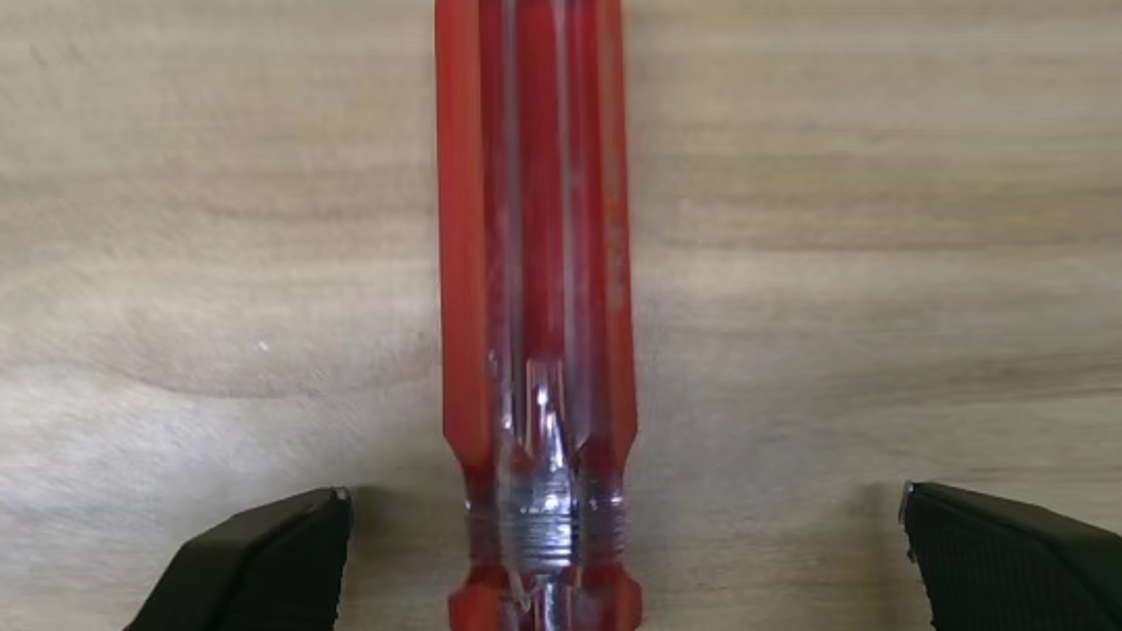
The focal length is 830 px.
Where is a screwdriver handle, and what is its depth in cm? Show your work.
Location: (529, 329)
Endpoints: (441, 299), (627, 295)
Apparent size = sqrt((627 - 441)**2 + (299 - 295)**2) = 186 px
Real size ~ 2.1 cm
Distance from the camera = focal length * real size / apparent size = 830 * 2.1 / 186 = 9.4 cm
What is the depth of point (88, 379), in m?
0.105
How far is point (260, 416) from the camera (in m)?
0.106
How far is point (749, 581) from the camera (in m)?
0.109
